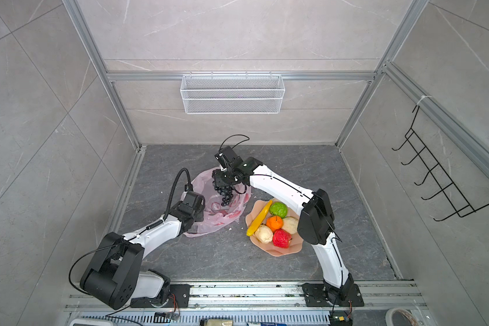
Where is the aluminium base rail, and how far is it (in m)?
(399, 303), 0.750 m
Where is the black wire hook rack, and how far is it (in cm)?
(462, 206), 59.4 cm
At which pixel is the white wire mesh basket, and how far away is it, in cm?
(212, 88), 93.8 cm
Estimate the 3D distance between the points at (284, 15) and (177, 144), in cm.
81.0
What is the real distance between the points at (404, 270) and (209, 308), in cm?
76.2
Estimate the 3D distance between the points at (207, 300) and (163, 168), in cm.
64.8
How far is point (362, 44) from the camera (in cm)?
85.5
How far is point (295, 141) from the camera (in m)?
1.27
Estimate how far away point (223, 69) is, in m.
0.93
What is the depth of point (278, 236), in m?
0.82
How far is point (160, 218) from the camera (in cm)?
57.9
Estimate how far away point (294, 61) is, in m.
0.90
